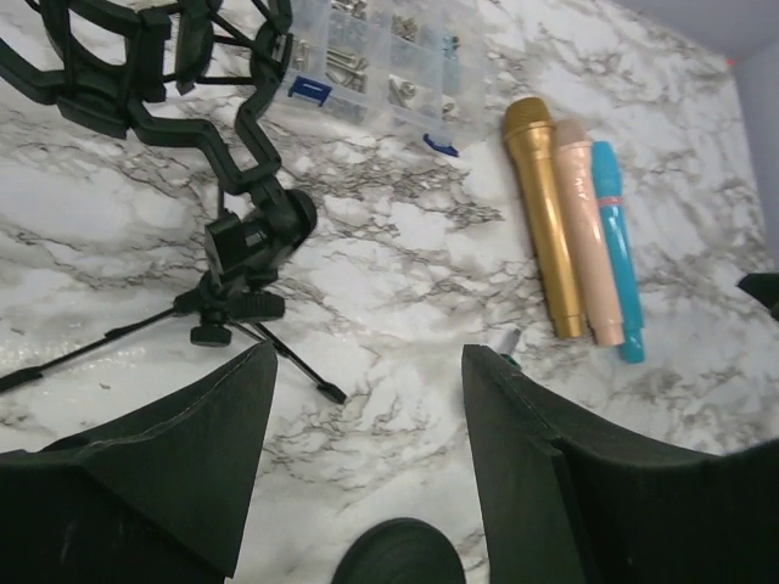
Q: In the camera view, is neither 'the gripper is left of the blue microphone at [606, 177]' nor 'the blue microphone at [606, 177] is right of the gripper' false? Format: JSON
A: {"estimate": "yes"}
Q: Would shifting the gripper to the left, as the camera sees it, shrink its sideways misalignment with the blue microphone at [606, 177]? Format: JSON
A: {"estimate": "no"}
